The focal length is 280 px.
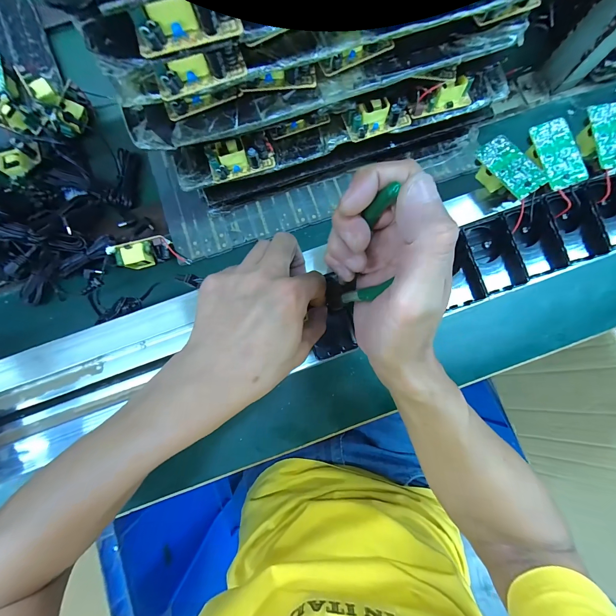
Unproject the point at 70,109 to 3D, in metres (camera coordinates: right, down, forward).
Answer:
(-0.294, -0.246, 0.352)

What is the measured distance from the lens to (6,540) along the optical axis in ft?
0.615

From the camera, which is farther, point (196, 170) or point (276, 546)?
point (276, 546)

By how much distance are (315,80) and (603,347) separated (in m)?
0.486

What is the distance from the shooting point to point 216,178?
0.287 m

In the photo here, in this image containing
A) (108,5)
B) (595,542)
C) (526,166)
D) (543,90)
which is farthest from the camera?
(595,542)

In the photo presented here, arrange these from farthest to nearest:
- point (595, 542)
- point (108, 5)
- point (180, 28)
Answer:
point (595, 542)
point (180, 28)
point (108, 5)

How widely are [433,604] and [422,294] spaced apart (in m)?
0.359

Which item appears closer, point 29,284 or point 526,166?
point 526,166

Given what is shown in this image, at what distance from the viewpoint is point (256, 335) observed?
0.187 meters

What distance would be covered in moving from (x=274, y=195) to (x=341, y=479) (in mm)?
395

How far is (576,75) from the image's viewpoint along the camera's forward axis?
1.150 ft

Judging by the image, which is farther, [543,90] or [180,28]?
[543,90]

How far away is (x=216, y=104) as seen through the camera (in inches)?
9.28

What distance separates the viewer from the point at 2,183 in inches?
13.59

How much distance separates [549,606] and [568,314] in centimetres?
29.1

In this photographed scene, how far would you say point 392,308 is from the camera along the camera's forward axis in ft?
0.484

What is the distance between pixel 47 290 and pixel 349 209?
38.2cm

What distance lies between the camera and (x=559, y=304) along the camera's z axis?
350mm

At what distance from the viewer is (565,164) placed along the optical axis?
0.267 m

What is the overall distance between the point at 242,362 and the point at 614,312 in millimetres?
439

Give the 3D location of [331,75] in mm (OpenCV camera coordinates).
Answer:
(20, -197, 241)

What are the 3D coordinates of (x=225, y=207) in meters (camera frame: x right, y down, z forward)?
(-0.102, -0.123, 0.349)
